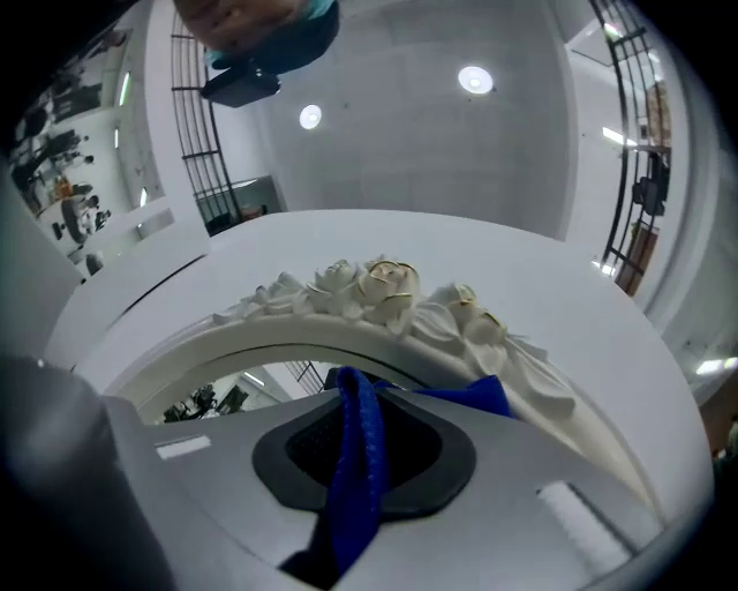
- Depth check: which is nearer the camera, the spot at pixel (361, 269) or the spot at pixel (226, 216)?
= spot at pixel (361, 269)
- Please tell me the depth of the spot at pixel (423, 382) as seen from the camera. Measure in inches. Round it. Digits only.
= 4
- I wonder if the spot at pixel (242, 210) is further away from the camera than the spot at pixel (399, 294). True or false?
= true
